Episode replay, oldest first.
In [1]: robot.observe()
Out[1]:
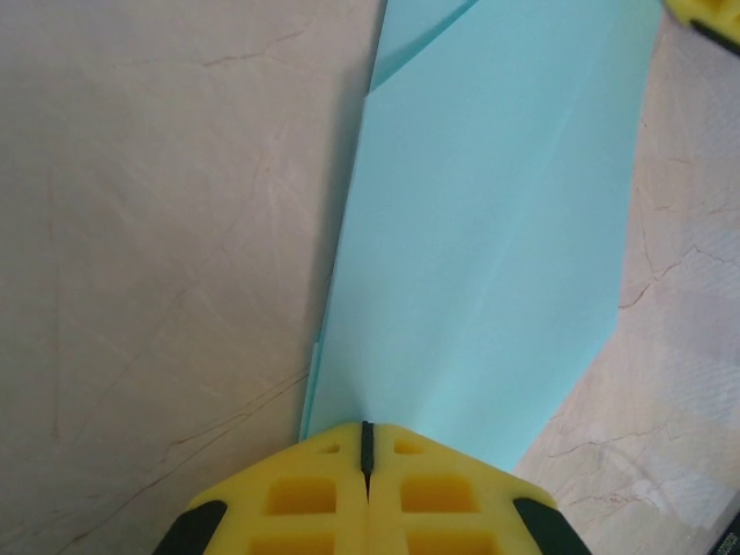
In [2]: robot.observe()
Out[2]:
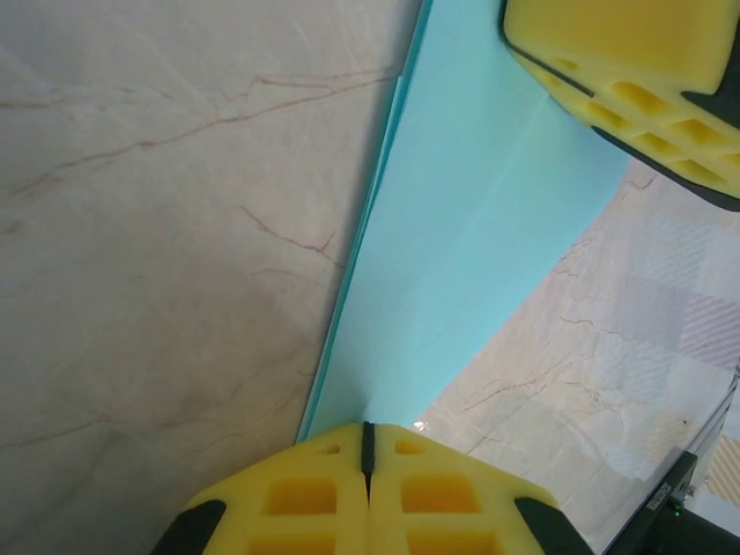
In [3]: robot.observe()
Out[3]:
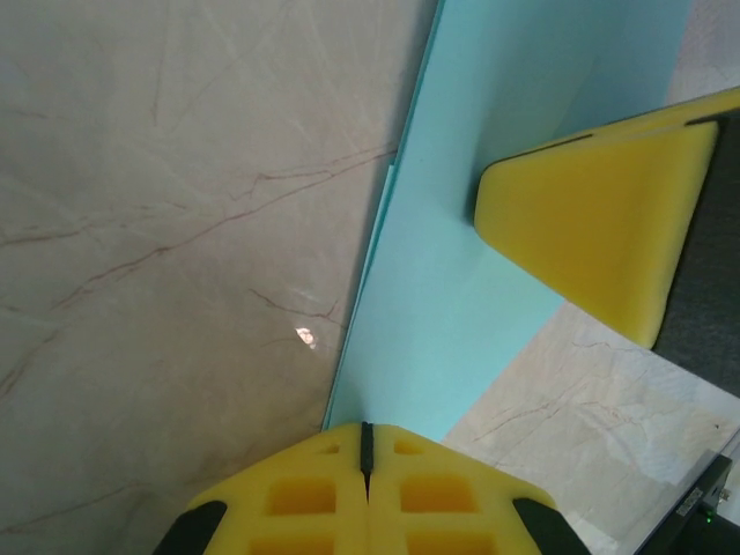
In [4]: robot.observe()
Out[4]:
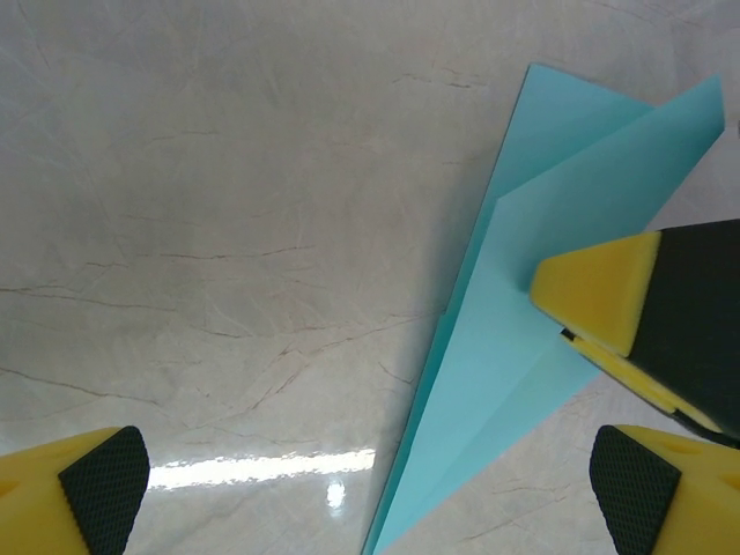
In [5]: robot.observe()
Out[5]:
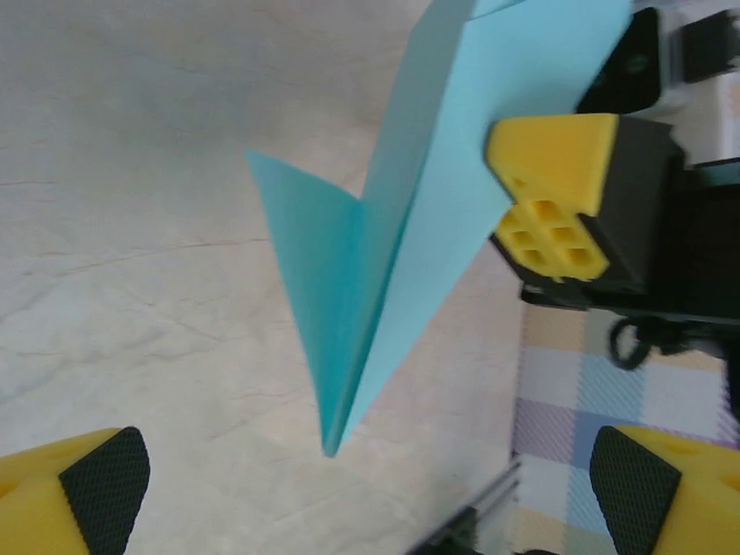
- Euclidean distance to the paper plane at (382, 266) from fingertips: 6cm
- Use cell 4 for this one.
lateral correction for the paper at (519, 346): right
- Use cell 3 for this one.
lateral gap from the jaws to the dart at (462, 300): 2cm to the right
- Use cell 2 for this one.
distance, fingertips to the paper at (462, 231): 5cm
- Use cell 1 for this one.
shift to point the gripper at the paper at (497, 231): 3cm to the right / 4cm up
